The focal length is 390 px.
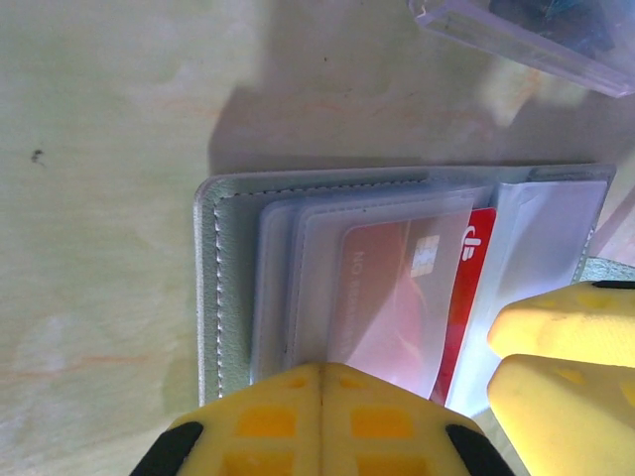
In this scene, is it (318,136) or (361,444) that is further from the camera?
(318,136)

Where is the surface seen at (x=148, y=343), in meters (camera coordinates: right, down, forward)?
(-0.034, 0.021, 0.078)

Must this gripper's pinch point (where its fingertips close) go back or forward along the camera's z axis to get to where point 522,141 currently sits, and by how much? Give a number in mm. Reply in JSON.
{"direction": "forward", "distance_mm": 22}

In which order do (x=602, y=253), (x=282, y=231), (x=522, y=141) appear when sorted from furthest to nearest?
(x=602, y=253), (x=522, y=141), (x=282, y=231)

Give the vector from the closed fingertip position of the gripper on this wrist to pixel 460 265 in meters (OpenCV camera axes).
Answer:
(0.039, -0.022, 0.014)

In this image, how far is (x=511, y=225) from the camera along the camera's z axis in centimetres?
11.7

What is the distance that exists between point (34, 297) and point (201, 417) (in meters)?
0.034

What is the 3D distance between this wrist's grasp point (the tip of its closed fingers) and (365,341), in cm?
1.2

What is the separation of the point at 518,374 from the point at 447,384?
0.041 m

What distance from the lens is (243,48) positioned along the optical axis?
6.6 centimetres

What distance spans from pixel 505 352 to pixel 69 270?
121 mm

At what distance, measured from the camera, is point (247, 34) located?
0.215 feet

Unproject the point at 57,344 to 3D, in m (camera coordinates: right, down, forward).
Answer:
(-0.046, 0.019, 0.068)

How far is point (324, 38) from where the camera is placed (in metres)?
0.073

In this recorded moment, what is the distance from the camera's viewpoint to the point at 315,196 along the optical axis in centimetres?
8.1

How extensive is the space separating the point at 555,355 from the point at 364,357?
2.43 inches

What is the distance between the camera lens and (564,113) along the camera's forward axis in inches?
4.86

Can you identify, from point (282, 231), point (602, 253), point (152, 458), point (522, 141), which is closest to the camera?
point (152, 458)

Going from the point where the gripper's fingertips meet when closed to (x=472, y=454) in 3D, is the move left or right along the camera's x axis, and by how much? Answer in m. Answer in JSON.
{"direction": "right", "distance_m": 0.021}

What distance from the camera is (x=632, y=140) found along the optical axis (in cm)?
15.6

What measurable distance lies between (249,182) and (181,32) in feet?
0.089

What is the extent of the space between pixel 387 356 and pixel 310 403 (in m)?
0.040

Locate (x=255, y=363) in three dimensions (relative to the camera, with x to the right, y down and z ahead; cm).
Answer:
(-1.4, 2.8, 8.5)

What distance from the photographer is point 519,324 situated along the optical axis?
0.118 m

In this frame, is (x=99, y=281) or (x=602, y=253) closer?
(x=99, y=281)

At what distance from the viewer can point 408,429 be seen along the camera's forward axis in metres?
0.063
